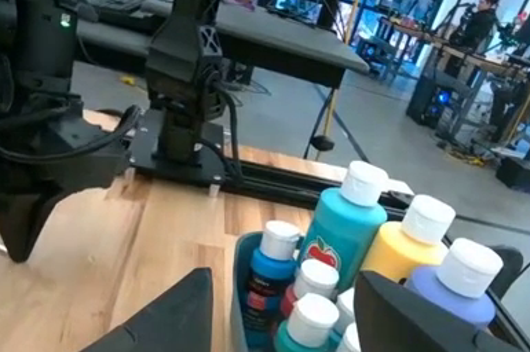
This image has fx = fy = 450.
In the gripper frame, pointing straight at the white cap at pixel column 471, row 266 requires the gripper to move down.
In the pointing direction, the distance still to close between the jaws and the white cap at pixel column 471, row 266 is 0.120 m.
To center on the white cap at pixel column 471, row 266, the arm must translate right.
